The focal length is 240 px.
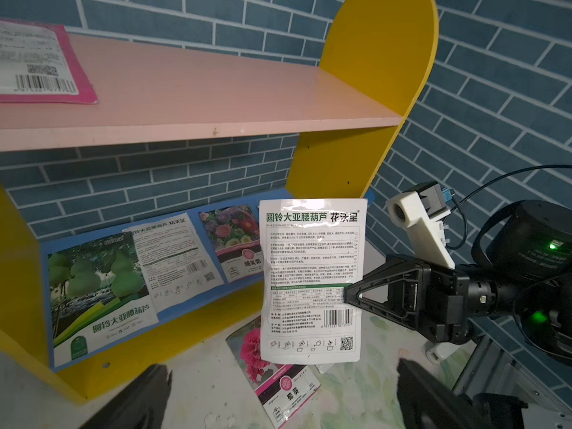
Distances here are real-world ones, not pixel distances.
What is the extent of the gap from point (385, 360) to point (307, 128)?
51.0 centimetres

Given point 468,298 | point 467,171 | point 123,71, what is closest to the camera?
point 123,71

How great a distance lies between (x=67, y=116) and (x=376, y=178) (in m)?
0.761

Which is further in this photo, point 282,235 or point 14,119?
point 282,235

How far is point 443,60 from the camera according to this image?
1.930 feet

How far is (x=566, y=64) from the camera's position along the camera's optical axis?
45.7cm

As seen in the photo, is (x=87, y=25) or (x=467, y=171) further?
(x=467, y=171)

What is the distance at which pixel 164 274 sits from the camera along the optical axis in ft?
1.247

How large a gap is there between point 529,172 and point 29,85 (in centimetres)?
76.6

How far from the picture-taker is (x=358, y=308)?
0.855ft

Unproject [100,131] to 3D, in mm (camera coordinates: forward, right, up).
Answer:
(158, -121, 50)

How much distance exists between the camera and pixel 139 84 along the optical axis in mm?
212

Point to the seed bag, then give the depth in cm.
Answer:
(311,277), 24.4 cm

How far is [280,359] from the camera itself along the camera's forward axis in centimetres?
24.4

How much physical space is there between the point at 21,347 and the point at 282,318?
0.263 meters

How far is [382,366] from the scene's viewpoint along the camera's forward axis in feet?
1.683

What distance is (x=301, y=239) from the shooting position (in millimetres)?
244

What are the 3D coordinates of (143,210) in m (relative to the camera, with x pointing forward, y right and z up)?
(0.633, -0.379, 0.009)
